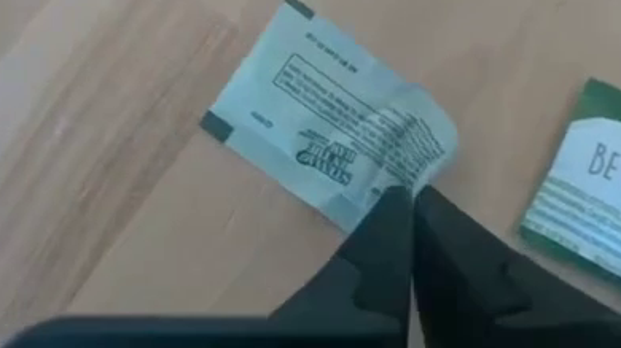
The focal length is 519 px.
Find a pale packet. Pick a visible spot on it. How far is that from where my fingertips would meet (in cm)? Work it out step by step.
Where the fingertips would meet: at (404, 228), depth ≈ 10.9 cm
Pale packet: at (330, 139), depth ≈ 10.8 cm
Forward = object depth - fingertip depth = 10.8 - 10.9 = -0.1 cm
Right of the fingertips ≈ -1.6 cm
Down from the fingertips ≈ -1.9 cm
Straight-line distance = sqrt(forward^2 + right^2 + down^2) = sqrt((-0.1)^2 + (-1.6)^2 + (-1.9)^2) = 2.5 cm
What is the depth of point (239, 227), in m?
0.11
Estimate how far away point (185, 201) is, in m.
0.11
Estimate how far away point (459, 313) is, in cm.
7.2
